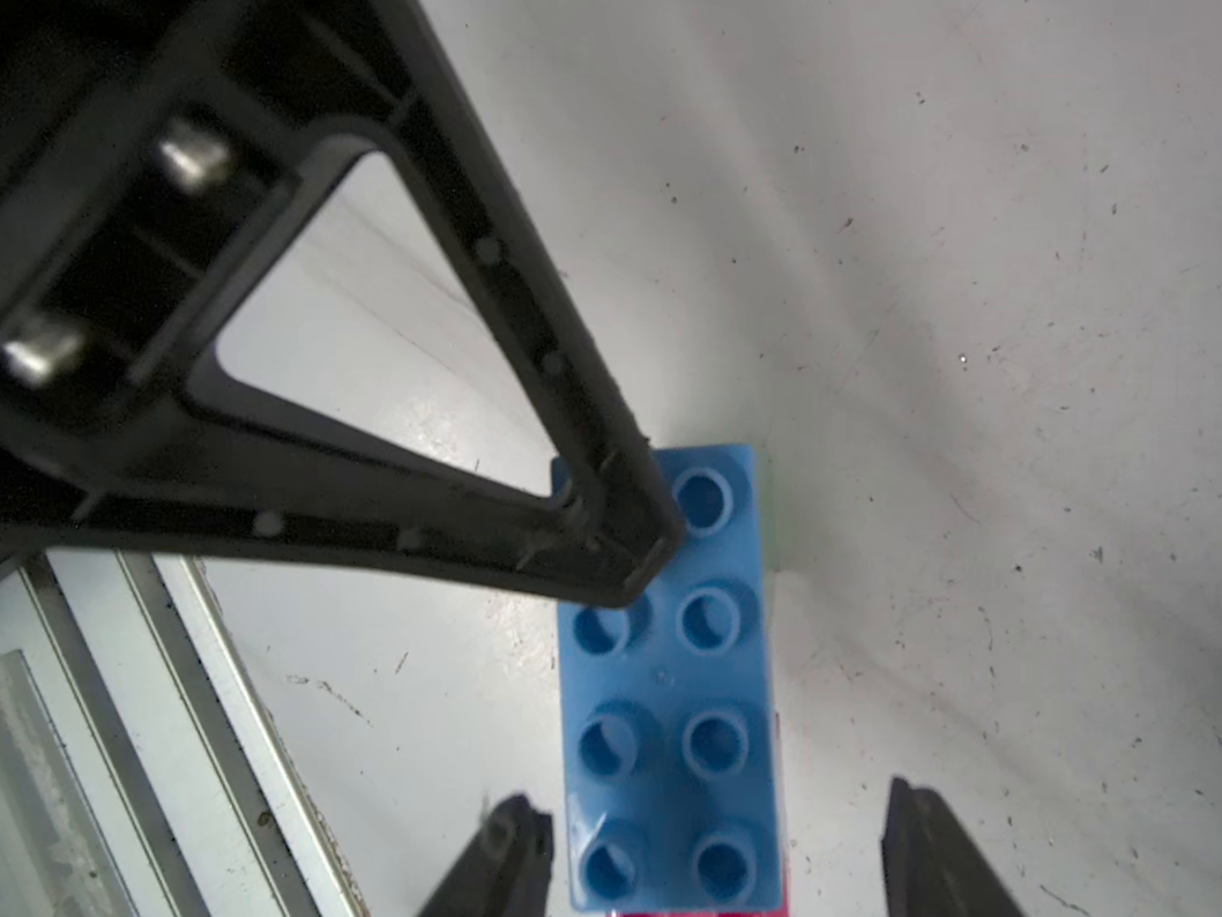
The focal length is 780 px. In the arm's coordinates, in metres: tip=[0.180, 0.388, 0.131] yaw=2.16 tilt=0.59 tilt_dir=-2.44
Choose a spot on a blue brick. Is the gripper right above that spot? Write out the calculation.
Blue brick: pixel (662, 664)
Where the gripper would land: (729, 786)
Gap right in the picture: about -0.010 m
Gap up in the picture: about 0.015 m
Picture right, in the arm's axes = (cos(yaw), sin(yaw)) = (cos(2.16), sin(2.16)) = (-0.556, 0.831)
Picture up, in the arm's axes = (-sin(yaw), cos(yaw)) = (-0.831, -0.556)
Move = gap right * picture right + gap up * picture up = -0.010 * (-0.556, 0.831) + 0.015 * (-0.831, -0.556) = (-0.007, -0.017) m
New position = tip + move = (0.180, 0.388) + (-0.007, -0.017) = (0.173, 0.371) m
Length of the move = sqrt((-0.007)^2 + (-0.017)^2) = 0.018 m
Lined up (within 0.02 m)? 0.018 < 0.02, so yes
